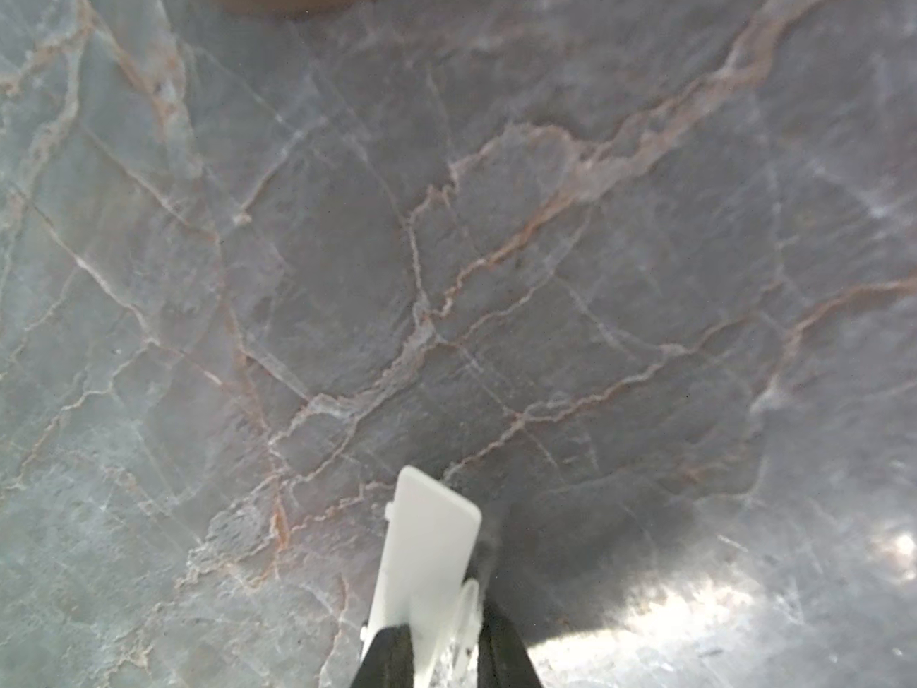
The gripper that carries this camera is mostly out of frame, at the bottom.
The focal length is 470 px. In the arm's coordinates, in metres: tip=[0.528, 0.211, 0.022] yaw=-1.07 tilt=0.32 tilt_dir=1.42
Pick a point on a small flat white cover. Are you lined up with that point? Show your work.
Small flat white cover: at (427, 545)
Where the gripper would land: (454, 644)
Offset right in the picture ≈ -0.006 m
Offset up in the picture ≈ 0.022 m
Picture right, in the arm's axes = (cos(yaw), sin(yaw)) = (cos(-1.07), sin(-1.07)) = (0.480, -0.877)
Picture up, in the arm's axes = (-sin(yaw), cos(yaw)) = (0.877, 0.480)
Move = offset right · picture right + offset up · picture up = -0.006 · (0.480, -0.877) + 0.022 · (0.877, 0.480) = (0.016, 0.016) m
New position = tip + move = (0.528, 0.211) + (0.016, 0.016) = (0.544, 0.227) m
Distance to move = √(0.016² + 0.016²) = 0.023 m
Lined up (within 0.02 m)? 0.023 ≥ 0.02, so no
